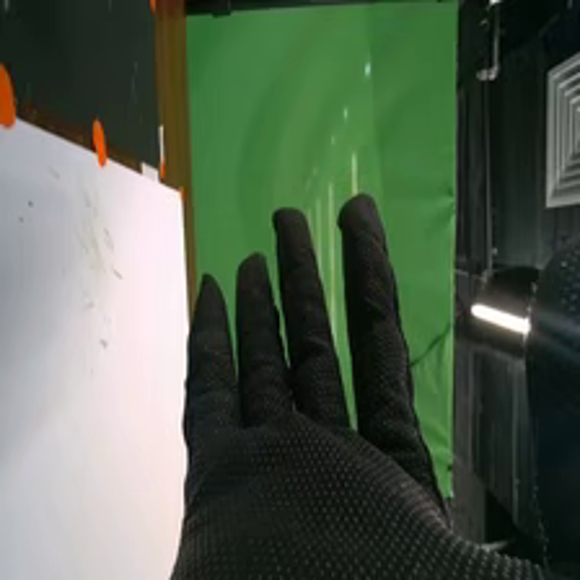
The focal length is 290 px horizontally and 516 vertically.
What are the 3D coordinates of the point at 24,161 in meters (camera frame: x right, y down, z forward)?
(-0.149, -0.040, 0.162)

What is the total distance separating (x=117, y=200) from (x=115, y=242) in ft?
0.071

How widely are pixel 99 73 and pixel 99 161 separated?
0.041 m

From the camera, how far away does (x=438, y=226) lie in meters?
1.428

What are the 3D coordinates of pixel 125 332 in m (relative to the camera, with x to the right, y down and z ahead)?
(-0.148, 0.022, 0.258)

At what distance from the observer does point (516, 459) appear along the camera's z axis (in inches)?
99.42

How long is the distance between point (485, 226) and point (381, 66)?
1.942m

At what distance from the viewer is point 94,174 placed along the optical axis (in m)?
0.223

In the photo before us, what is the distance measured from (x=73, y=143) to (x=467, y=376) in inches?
138.18

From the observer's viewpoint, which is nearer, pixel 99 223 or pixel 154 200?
pixel 99 223

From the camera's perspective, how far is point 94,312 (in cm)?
21.6

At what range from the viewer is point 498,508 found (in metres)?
2.760

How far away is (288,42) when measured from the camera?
4.184ft

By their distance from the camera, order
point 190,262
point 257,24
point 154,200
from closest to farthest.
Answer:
point 154,200, point 190,262, point 257,24

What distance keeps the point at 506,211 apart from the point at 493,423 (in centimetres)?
113.2

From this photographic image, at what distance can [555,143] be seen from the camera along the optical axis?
191.9 cm

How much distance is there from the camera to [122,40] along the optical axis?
27.2cm

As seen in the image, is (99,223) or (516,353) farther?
(516,353)

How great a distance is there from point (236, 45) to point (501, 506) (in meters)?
3.172

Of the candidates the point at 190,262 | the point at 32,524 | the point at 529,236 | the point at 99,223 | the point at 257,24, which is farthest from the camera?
the point at 529,236

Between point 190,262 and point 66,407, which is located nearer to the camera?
point 66,407

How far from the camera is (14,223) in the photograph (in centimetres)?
15.5

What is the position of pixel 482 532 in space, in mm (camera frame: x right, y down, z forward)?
(1921, 1390, 2930)
